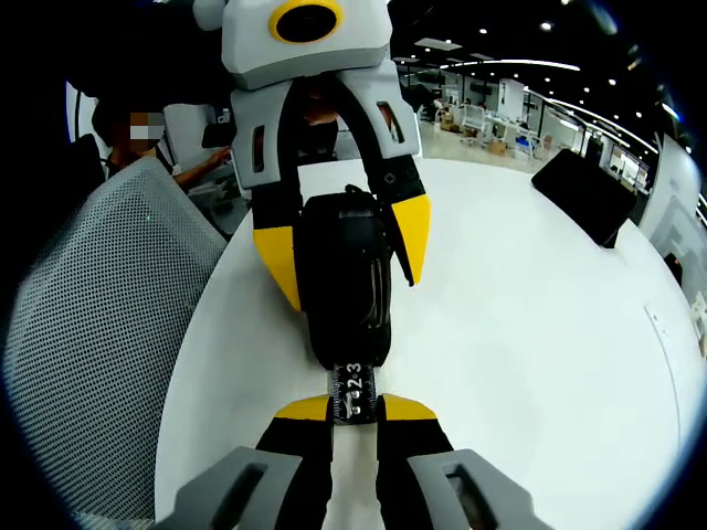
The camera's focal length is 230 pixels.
Query: Roughly how far is point 276,271 from point 517,426 in the actual scene?
a) 35 cm b) 17 cm c) 71 cm
Result: b)
Query: Give me the depth of point 377,245.
a) 10 cm b) 5 cm
Result: a)
Query: Of the two, point 276,271 and point 217,382, which is closest to the camera?
a) point 217,382 b) point 276,271
Result: b)
Query: How far does the camera sit from point 447,250?
a) 22 cm b) 15 cm
Result: a)
Query: depth of point 288,226
a) 7 cm b) 5 cm c) 4 cm d) 11 cm
Result: d)
Query: Tell me how far into the scene point 224,435 sits, measured from the camera.
a) 11 cm b) 5 cm
Result: a)
Query: Find the distance between point 288,226 and point 217,382.
a) 12 cm b) 19 cm
Result: a)
Query: Measure point 377,245 to point 447,250, straight line.
a) 5 cm b) 8 cm c) 3 cm d) 14 cm
Result: d)
